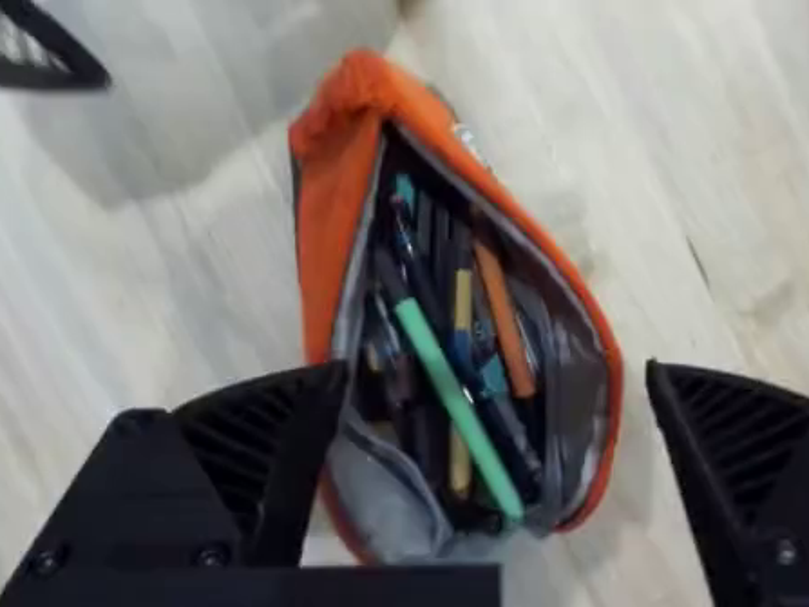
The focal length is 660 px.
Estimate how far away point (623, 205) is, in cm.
35.6
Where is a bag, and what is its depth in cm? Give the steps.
Pixel: (449, 388)
Edge pixels: (436, 97), (484, 551)
Span in the image = √((484 − 436)² + (551 − 97)²) = 457 px
True span ≈ 22.3 cm
Distance from the camera = focal length × true span / span in the image = 660 × 22.3 / 457 = 32.2 cm
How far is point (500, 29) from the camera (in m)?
0.347
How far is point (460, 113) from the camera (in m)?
0.344
